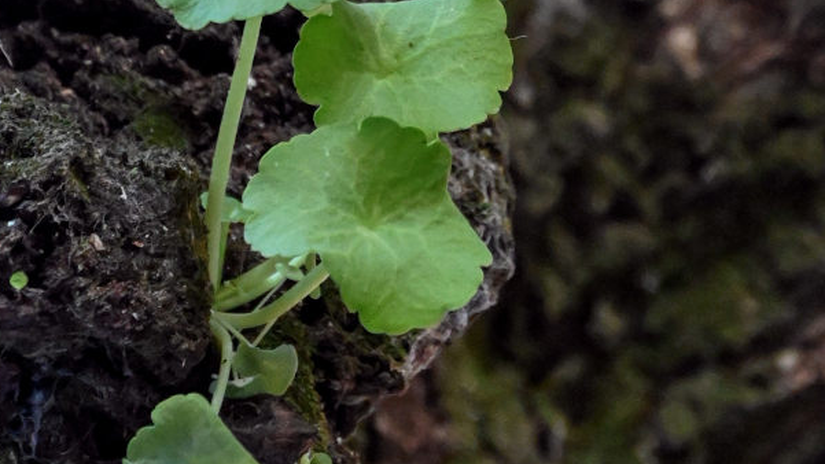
Please report the distance between the lens and the plant rosette at x=332, y=170.
=> 245 millimeters
Give an estimate of the overall length of the pale green petiole at x=228, y=146.
=> 38 millimeters
What's the range from the camera to the pale green petiole at x=228, y=146?
=> 259 millimeters
